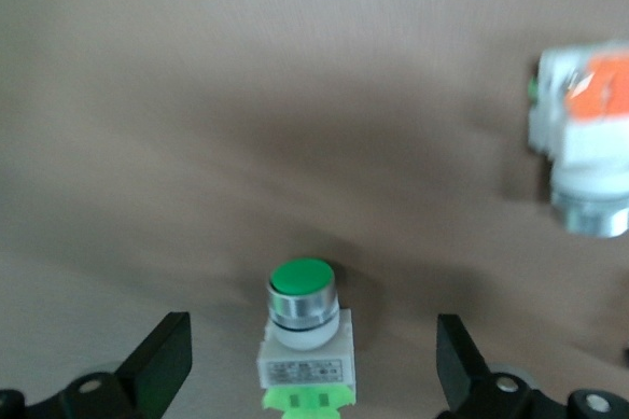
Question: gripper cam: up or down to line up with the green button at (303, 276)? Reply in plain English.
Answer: In the picture, up.

